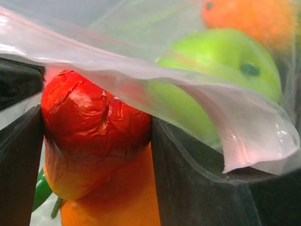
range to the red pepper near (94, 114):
11.4 centimetres.
